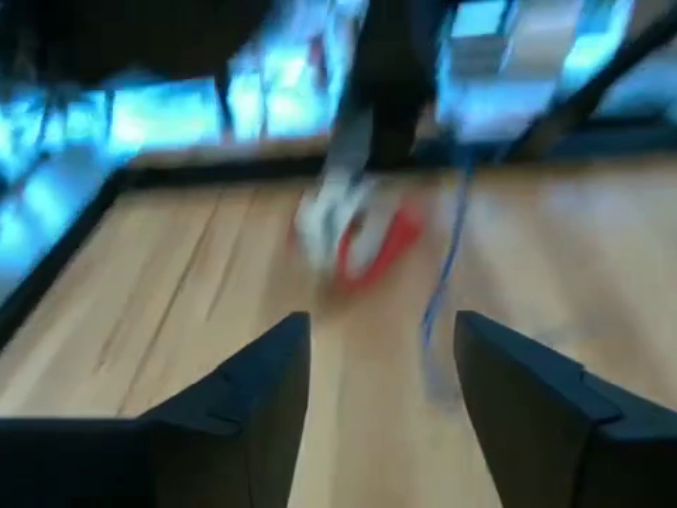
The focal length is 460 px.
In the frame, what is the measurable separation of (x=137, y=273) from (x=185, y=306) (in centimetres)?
8.6

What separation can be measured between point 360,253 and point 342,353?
8.6cm

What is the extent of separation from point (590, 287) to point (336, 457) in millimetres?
254

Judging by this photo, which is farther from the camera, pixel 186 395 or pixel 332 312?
pixel 332 312

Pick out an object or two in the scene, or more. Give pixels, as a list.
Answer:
- cord (440, 284)

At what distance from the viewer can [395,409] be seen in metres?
0.317

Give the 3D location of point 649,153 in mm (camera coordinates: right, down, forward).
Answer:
(357, -116, 526)

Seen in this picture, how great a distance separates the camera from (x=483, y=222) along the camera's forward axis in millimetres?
472

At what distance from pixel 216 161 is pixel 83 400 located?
1.189ft

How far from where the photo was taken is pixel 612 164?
0.525 m

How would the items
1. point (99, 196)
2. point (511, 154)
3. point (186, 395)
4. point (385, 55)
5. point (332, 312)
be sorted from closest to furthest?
point (186, 395), point (332, 312), point (385, 55), point (511, 154), point (99, 196)

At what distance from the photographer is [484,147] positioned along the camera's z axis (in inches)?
21.54

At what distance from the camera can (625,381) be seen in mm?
313

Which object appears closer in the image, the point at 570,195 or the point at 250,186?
the point at 570,195

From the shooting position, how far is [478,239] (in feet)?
1.476

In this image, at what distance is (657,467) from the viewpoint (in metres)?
0.046

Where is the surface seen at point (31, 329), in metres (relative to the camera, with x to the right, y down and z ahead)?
(-0.290, 0.071, 0.422)

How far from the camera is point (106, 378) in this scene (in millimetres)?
366
